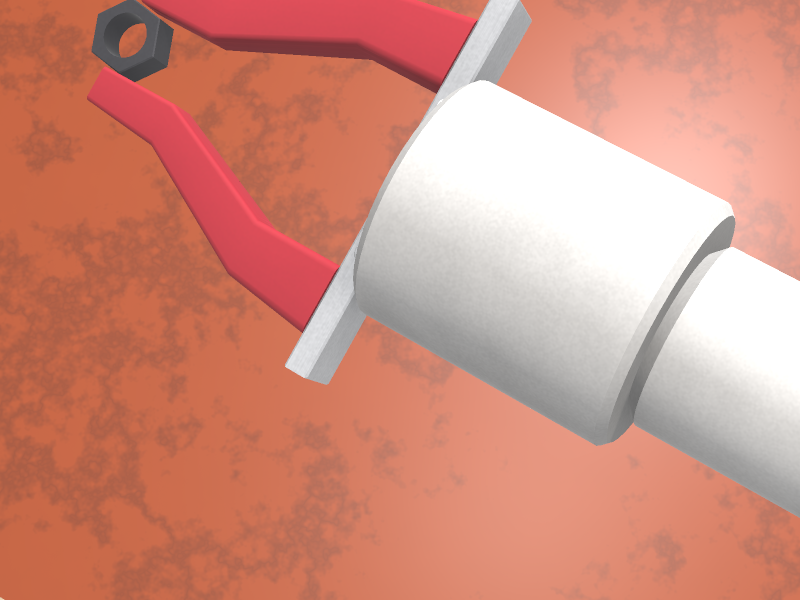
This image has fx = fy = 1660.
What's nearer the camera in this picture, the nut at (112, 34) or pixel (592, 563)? That's the nut at (112, 34).
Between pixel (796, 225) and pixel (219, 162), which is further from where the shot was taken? My answer is pixel (796, 225).
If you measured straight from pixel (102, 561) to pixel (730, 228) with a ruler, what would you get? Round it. They're about 1.3 meters apart.
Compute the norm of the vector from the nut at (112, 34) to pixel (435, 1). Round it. It comes to 1.4 meters.
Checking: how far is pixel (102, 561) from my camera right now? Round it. The depth is 1.6 meters.
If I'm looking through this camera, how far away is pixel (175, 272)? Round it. It's 1.7 meters away.
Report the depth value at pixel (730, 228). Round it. Depth: 0.4 meters.
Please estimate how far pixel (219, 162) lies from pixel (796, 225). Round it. I get 1.4 meters.
